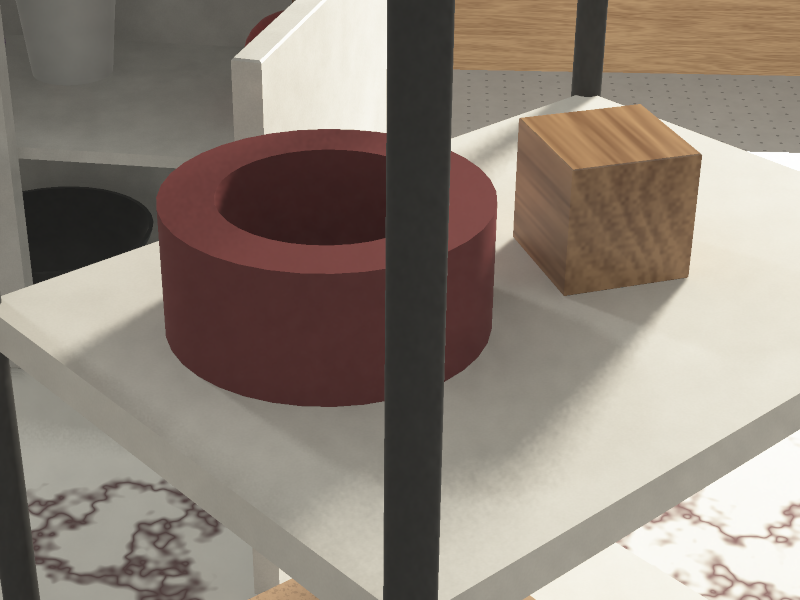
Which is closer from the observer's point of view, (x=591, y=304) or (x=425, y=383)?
(x=425, y=383)

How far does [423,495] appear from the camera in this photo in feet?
1.23

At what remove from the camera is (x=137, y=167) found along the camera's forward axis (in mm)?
1159

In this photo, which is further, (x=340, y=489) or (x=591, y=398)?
(x=591, y=398)

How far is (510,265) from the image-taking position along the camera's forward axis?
58.1cm

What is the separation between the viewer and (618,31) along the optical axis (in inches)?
159.83

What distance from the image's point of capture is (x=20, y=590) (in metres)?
0.60

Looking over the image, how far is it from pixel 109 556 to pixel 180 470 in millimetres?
384

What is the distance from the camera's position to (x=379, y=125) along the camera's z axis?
0.87m

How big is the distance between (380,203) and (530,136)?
61mm

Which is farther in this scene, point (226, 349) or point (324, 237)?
point (324, 237)

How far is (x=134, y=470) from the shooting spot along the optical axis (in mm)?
908

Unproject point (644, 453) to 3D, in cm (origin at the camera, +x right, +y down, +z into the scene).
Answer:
(7.5, 4.7, 47.3)

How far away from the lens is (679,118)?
151.05 inches

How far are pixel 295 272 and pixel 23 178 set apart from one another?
2.474ft

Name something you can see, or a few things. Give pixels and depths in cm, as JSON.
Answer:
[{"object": "bowl", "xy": [81, 228], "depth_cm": 115.0}]

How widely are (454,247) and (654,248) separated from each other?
4.18 inches

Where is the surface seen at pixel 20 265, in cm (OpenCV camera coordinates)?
(-23.6, -2.1, 96.5)
